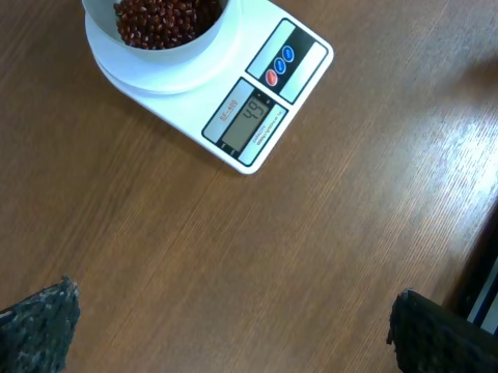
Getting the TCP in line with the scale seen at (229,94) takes 1 cm left and 1 cm up.
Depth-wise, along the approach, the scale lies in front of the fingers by 25 cm.
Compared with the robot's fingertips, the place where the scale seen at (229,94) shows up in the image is higher.
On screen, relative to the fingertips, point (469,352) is lower.
